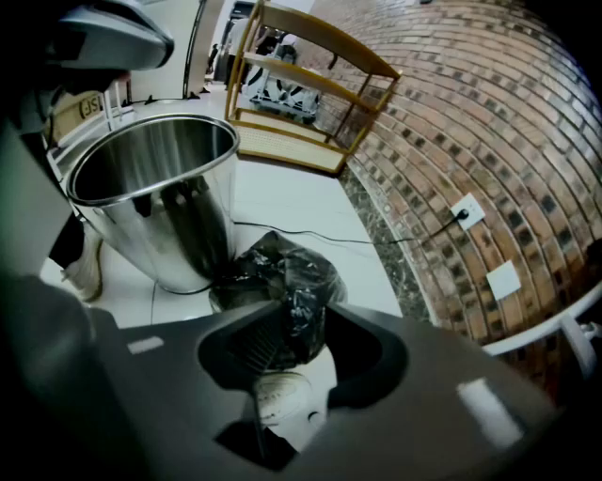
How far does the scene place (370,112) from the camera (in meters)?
0.538

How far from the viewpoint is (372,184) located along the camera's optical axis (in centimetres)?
65.3

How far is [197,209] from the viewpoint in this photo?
137 millimetres

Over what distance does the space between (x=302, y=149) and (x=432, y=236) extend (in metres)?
0.679

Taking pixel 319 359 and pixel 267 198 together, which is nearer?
pixel 319 359

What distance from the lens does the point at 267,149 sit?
0.609 m

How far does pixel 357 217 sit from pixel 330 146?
1.312 feet

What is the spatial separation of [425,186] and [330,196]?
437 mm

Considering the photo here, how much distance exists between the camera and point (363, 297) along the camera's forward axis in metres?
0.454

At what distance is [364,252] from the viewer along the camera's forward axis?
58.3cm

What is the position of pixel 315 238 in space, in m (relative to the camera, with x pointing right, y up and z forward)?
(0.045, -0.010, 0.522)

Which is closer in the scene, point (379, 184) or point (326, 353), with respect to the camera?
point (326, 353)

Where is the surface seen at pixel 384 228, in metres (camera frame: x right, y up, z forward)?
(0.361, 0.030, 0.585)

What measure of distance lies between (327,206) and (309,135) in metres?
0.559

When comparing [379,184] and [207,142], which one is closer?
[207,142]

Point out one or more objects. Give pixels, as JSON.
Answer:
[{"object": "bag", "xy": [282, 281]}, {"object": "white shoe", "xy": [282, 395]}, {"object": "basket", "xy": [155, 201]}]

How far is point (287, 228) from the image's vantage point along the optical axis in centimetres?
49.7

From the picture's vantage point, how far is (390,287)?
52.2cm
